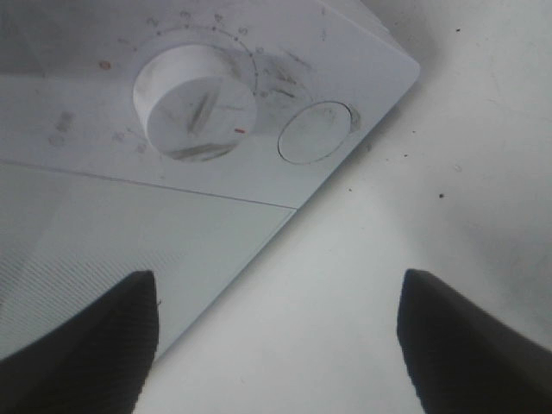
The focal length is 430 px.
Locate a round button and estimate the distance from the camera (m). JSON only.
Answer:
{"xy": [316, 131], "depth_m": 0.176}

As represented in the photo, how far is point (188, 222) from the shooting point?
0.616 feet

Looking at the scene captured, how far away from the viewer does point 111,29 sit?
116mm

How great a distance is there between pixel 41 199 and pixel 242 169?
0.073 meters

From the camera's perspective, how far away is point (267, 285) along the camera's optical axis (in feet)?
0.830

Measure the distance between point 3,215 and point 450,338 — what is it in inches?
5.53

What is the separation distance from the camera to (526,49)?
0.167m

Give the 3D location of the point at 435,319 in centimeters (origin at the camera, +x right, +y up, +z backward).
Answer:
(3.6, -2.9, -9.8)

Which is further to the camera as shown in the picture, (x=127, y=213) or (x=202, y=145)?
(x=127, y=213)

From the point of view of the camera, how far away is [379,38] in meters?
0.156

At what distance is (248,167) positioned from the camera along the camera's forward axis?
0.177 meters

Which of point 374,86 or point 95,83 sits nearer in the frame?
point 95,83

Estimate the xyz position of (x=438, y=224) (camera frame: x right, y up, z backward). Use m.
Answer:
(0.068, -0.015, -0.180)

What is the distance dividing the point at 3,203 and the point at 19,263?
0.034 m

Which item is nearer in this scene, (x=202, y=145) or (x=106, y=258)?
(x=202, y=145)

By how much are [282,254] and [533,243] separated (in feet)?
0.428

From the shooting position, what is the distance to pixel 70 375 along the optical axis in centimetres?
7.3

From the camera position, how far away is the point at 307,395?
0.216m
